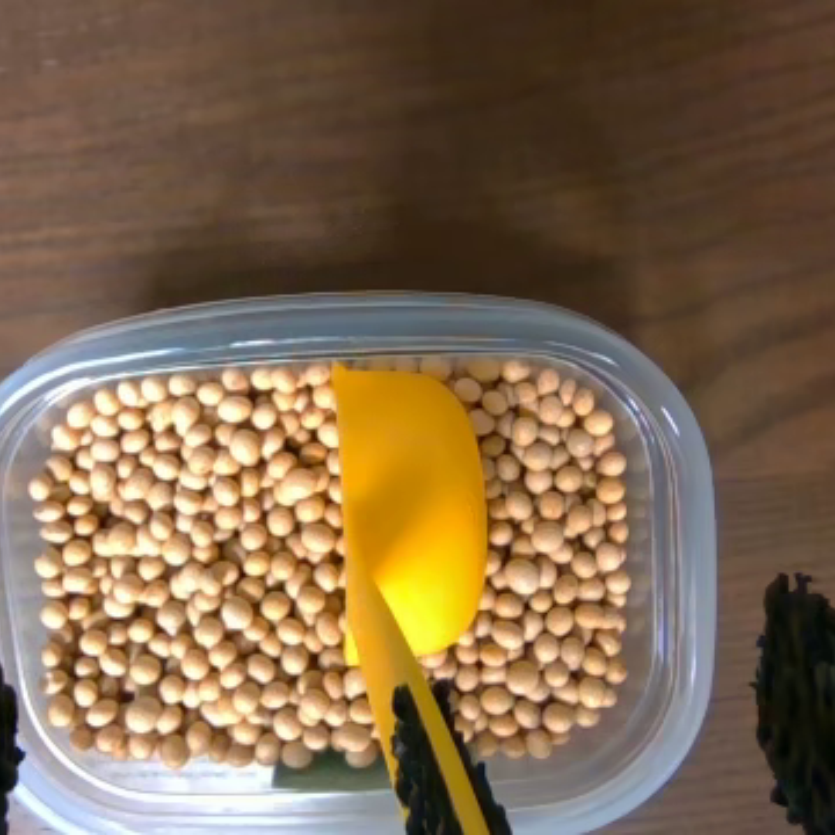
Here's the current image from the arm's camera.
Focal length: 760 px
**Quick one: gripper-relative move to the yellow scoop, all three components (inches)? Answer in JSON. Count left and down and forward as positive.**
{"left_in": -0.4, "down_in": -0.1, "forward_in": 2.4}

